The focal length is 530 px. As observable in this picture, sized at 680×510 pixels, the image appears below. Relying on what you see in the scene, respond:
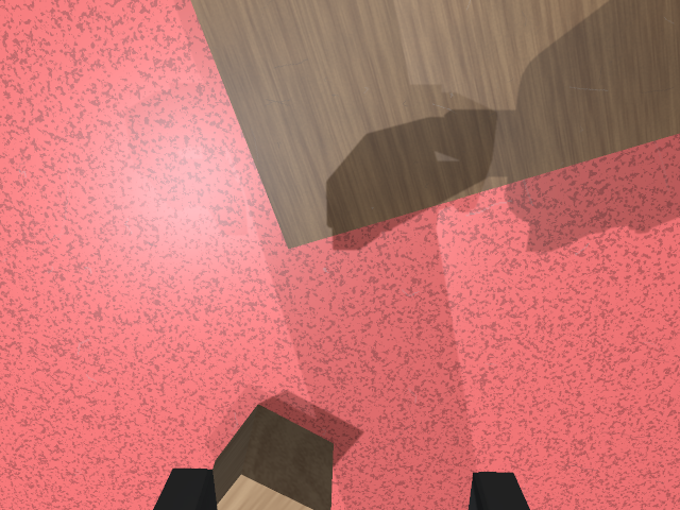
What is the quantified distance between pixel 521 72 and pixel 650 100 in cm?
4.7

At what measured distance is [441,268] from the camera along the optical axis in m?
0.213

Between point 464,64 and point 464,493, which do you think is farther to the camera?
point 464,493

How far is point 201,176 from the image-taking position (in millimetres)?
199

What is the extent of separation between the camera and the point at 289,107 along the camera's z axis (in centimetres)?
18.8

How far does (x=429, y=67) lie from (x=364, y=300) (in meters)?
0.093

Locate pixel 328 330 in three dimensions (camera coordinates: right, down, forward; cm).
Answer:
(-0.5, 3.2, 22.6)

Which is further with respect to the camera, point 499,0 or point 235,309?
point 235,309

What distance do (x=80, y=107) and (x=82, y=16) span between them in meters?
0.031

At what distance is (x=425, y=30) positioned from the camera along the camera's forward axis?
0.582 feet

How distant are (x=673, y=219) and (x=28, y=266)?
0.255 metres

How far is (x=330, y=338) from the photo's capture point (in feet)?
0.745

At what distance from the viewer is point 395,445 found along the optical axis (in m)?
0.250

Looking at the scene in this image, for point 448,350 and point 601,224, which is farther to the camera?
point 448,350

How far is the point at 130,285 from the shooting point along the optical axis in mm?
218

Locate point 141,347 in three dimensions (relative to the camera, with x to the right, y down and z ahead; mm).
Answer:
(-86, 40, 231)

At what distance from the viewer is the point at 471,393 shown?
9.35 inches
